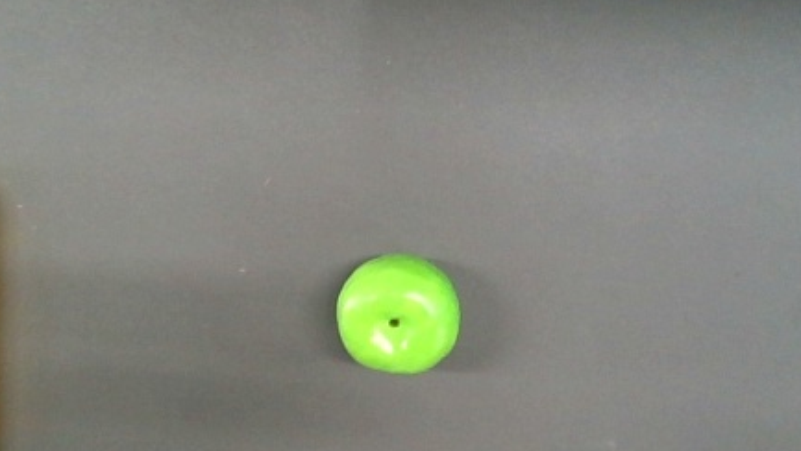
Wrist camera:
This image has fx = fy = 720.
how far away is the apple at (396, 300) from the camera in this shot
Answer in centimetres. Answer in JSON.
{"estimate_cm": 42.8}

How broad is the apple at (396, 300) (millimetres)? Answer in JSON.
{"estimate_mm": 75}

